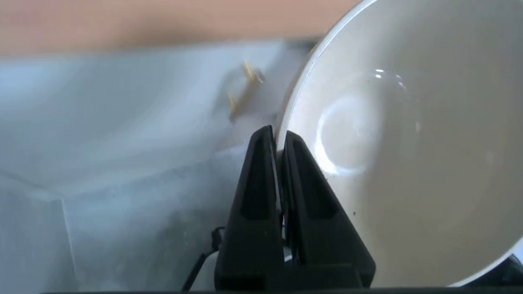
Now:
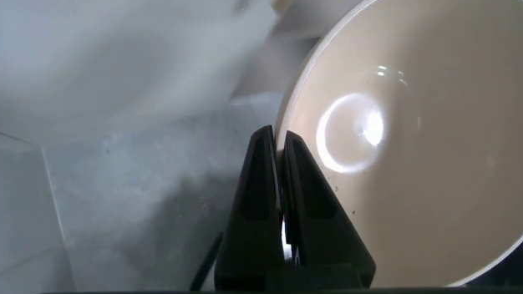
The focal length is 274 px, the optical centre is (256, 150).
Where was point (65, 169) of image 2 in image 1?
[78, 211]
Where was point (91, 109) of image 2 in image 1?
[112, 171]
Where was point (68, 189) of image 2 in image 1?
[80, 227]
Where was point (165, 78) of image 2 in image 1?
[166, 150]
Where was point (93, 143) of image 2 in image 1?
[102, 189]
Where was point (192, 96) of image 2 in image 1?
[183, 156]
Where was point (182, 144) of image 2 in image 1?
[174, 188]
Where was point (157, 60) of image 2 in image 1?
[162, 144]
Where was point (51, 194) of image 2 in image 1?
[66, 232]
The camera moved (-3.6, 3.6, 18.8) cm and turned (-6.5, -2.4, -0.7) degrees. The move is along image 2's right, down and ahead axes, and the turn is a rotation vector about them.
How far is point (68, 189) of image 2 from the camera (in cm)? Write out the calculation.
Match in image 1: (80, 227)
Lens distortion: small
With the camera's turn undone = (80, 227) rotated by (6.5, 2.4, 0.7) degrees = (99, 191)
Parallax in x = 99 − 68 = 31 px
Pixels from centre = 99 − 256 = -157 px
Depth = (focal length × move right − pixels from centre × move ahead) ÷ parallax = (274 × (-3.6) − (-157) × 18.8) ÷ 31 = (-986.4 − (-2951.6)) ÷ 31 = 1965.2 ÷ 31 = 63.4 cm
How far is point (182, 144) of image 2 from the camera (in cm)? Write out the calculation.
Match in image 1: (174, 188)
Lens distortion: small
With the camera's turn undone = (174, 188) rotated by (6.5, 2.4, 0.7) degrees = (187, 156)
Parallax in y = 156 − 144 = 12 px
Pixels from centre = 156 − 150 = 6 px
Depth = (focal length × move down − pixels from centre × move ahead) ÷ parallax = (274 × 3.6 − 6 × 18.8) ÷ 12 = (986.4 − 112.8) ÷ 12 = 873.6 ÷ 12 = 72.8 cm
